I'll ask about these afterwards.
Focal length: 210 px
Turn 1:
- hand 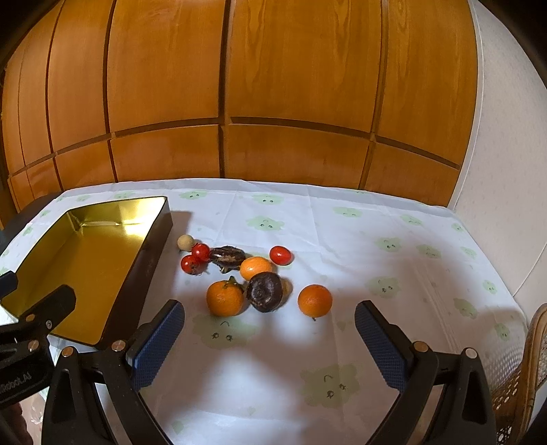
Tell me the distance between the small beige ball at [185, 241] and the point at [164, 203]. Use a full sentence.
Measured point to point, the small beige ball at [185, 241] and the point at [164, 203] are 8.0 centimetres apart.

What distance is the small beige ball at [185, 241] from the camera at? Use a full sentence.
Relative to the camera, the small beige ball at [185, 241] sits at a depth of 29.5 centimetres.

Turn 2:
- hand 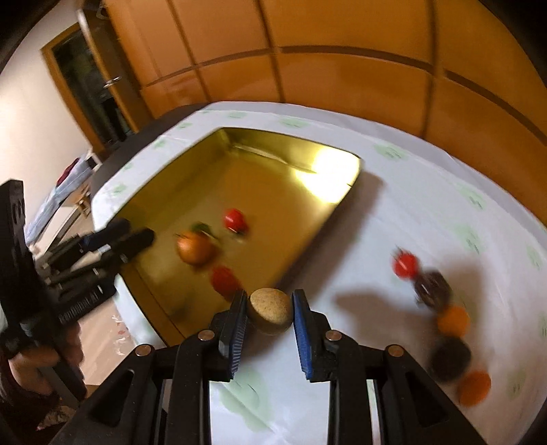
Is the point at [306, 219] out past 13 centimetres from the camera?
yep

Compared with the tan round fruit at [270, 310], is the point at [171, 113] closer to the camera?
nope

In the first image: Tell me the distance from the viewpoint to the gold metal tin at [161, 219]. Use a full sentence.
The distance from the camera to the gold metal tin at [161, 219] is 29.5 centimetres.

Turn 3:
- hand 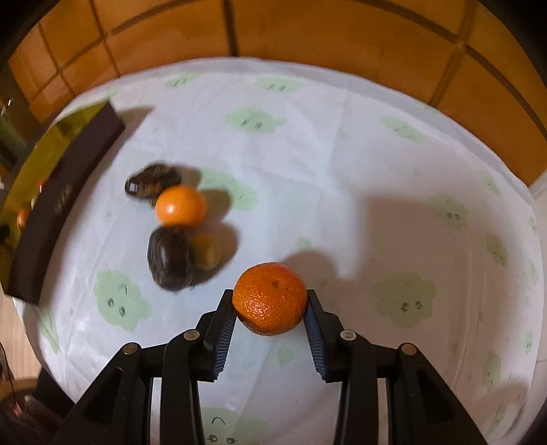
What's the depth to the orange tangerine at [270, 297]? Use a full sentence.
Seen from the camera, the orange tangerine at [270, 297] lies at a depth of 9.8 centimetres.

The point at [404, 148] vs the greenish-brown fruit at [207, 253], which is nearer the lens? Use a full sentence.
Of the point at [404, 148] and the greenish-brown fruit at [207, 253], nearest the camera position is the greenish-brown fruit at [207, 253].

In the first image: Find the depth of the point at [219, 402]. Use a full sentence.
Along the camera's viewing axis, the point at [219, 402] is 14.7 centimetres out.

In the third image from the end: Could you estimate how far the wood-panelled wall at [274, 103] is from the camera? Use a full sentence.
The wood-panelled wall at [274, 103] appears at a camera distance of 44.5 centimetres.

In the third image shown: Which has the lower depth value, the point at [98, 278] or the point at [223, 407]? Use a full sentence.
Of the point at [223, 407] and the point at [98, 278], the one nearer the lens is the point at [223, 407].

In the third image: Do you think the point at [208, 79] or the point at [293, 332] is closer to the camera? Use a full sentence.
Of the point at [208, 79] and the point at [293, 332], the shallower in depth is the point at [293, 332].

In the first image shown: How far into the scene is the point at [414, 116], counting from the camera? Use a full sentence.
The distance between the camera and the point at [414, 116] comes out to 42.3 centimetres.

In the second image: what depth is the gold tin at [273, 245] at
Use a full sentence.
The distance between the lens and the gold tin at [273, 245] is 24.1 centimetres.

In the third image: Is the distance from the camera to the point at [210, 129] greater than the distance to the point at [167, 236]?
yep

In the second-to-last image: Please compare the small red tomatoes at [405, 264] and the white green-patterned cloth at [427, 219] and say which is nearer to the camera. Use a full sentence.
Out of the small red tomatoes at [405, 264] and the white green-patterned cloth at [427, 219], closest to the camera is the small red tomatoes.

